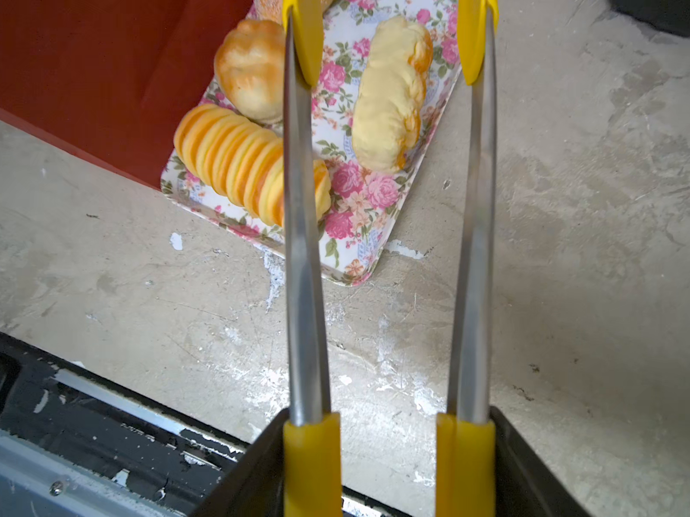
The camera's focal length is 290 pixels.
**Question:** How far away is the pale roll near (389, 99) from the hand's fingertips in centimetres? Round it. Return JSON.
**Answer:** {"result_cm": 20}

